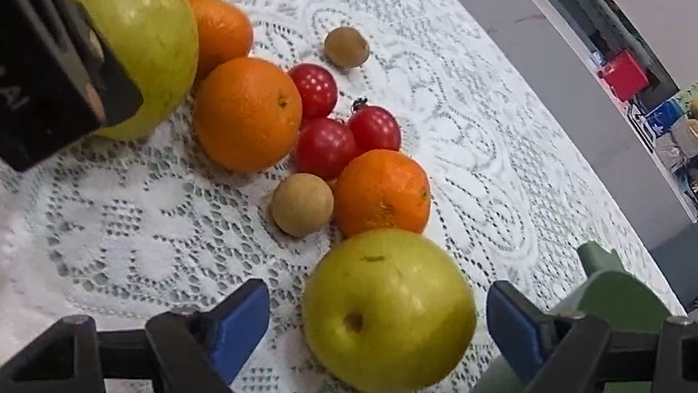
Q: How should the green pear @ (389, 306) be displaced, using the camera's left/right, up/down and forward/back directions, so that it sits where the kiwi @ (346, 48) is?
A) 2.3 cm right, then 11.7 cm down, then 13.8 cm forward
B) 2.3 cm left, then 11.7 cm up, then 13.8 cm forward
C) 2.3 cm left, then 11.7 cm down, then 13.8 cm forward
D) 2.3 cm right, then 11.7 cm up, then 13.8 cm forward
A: B) 2.3 cm left, then 11.7 cm up, then 13.8 cm forward
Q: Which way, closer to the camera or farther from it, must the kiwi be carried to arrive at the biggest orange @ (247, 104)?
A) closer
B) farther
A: A) closer
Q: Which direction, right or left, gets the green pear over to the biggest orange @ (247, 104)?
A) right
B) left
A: B) left
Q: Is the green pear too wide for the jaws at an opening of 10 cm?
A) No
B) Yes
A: A) No
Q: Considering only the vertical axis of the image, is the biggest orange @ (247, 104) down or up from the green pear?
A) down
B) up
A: B) up
